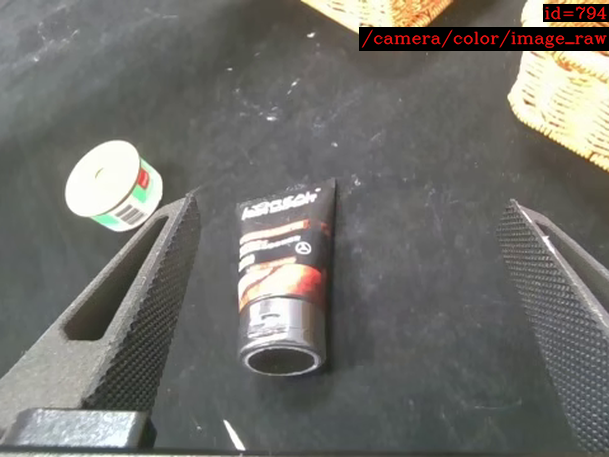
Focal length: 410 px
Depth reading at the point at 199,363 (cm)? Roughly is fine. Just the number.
27
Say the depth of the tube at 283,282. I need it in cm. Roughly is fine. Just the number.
23
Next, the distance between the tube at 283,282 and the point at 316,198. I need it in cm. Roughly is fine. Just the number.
8
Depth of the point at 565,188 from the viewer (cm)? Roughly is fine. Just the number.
24
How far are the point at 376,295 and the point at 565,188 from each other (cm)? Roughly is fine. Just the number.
13
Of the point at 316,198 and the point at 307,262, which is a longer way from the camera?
point at 316,198
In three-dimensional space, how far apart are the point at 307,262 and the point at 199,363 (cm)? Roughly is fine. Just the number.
10
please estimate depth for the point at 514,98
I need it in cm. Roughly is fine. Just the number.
27
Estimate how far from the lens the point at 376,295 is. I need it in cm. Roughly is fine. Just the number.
25
